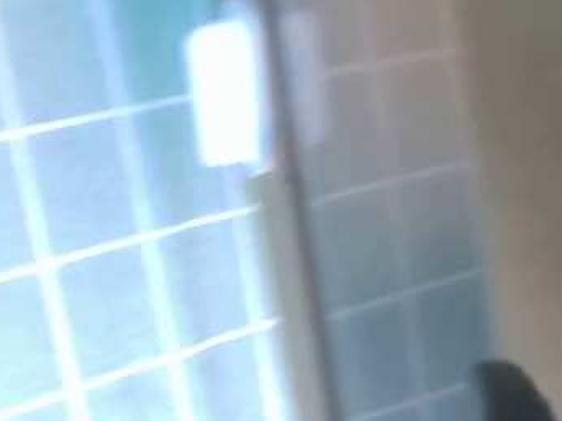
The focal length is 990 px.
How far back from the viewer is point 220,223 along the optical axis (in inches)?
15.72

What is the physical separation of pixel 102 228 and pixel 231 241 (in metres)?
0.055

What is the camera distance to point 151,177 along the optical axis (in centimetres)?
38.5

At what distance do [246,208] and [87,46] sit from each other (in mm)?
90

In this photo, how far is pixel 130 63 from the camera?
381 millimetres

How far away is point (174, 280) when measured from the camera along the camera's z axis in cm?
39.0

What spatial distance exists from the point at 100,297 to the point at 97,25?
102 millimetres

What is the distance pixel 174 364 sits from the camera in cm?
39.0

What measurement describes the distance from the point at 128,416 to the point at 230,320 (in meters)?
0.056

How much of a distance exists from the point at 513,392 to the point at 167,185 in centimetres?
29.6

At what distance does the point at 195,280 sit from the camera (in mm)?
394

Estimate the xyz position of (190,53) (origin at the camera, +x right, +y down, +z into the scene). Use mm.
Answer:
(-35, -62, 392)

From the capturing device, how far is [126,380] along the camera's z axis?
38.0cm

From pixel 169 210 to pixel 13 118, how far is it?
6.9cm

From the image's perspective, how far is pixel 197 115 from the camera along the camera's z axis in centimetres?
39.4

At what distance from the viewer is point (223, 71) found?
39.9 centimetres

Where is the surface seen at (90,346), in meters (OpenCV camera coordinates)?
(-0.072, 0.051, 0.373)

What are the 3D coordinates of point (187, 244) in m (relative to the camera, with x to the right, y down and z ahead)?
(-0.037, 0.014, 0.392)
